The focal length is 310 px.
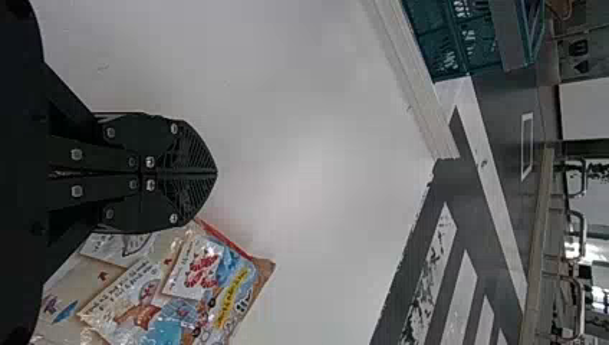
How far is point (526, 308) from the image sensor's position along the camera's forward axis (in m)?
5.281

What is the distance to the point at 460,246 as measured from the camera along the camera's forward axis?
2906mm

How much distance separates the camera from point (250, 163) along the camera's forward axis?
0.287m

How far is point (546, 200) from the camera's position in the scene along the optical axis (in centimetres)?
624.4

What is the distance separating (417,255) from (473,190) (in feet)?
4.542

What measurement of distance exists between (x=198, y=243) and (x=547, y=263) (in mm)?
7463

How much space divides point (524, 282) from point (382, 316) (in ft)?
15.904

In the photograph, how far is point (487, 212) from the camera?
3.590 metres

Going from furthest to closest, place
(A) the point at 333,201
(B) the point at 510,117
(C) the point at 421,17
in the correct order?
1. (B) the point at 510,117
2. (C) the point at 421,17
3. (A) the point at 333,201

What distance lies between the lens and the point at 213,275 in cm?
23.7

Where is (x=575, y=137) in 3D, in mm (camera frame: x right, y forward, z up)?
(7268, 8452, 927)

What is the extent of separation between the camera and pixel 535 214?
607.5cm

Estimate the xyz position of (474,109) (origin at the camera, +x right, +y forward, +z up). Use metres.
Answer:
(1.723, 3.234, 0.638)

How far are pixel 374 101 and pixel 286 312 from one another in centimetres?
29.7

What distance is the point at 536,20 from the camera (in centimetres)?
52.8

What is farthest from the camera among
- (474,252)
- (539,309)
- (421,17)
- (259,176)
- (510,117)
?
(539,309)

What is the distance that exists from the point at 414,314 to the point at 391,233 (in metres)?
2.070

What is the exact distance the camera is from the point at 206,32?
0.257m

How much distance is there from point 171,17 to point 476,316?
393.4 centimetres

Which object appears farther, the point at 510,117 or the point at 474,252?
the point at 510,117

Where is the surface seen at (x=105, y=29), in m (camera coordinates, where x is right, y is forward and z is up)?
(-0.135, 0.204, 0.094)

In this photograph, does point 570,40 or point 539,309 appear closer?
point 539,309

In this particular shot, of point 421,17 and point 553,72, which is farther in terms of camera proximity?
point 553,72
